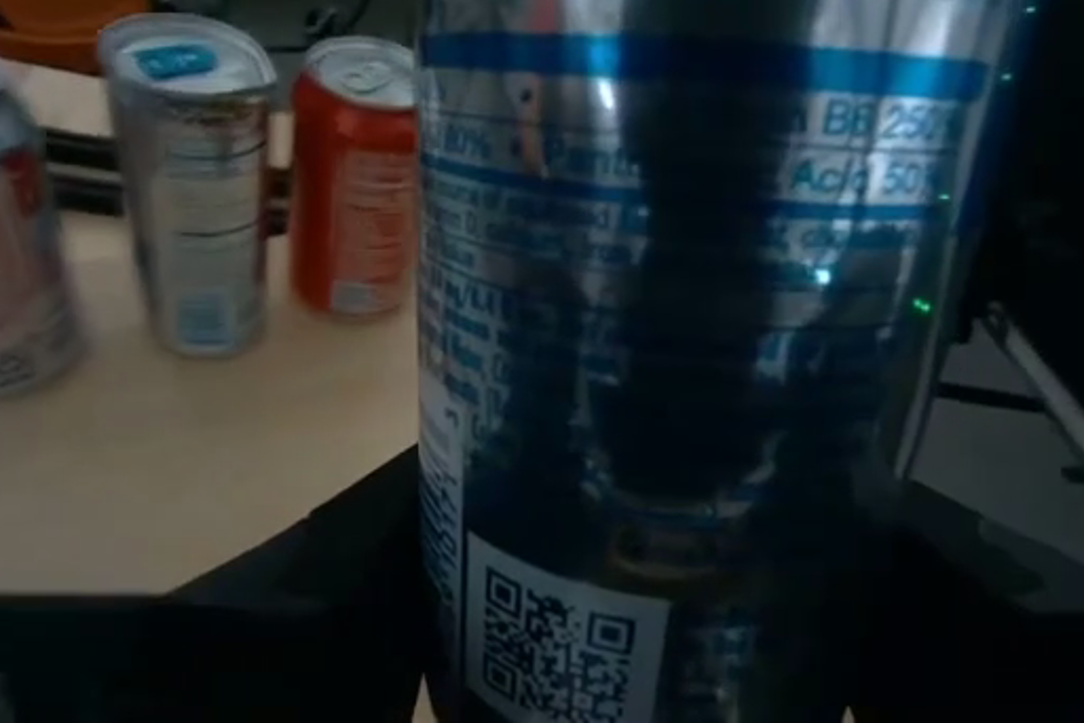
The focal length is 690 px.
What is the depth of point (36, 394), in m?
0.275
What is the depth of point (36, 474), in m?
0.255
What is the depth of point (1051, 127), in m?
0.673
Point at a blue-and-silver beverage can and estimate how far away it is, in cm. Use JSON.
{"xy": [711, 130], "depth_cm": 5.1}
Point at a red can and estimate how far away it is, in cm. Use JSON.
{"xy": [353, 102], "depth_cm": 26.9}
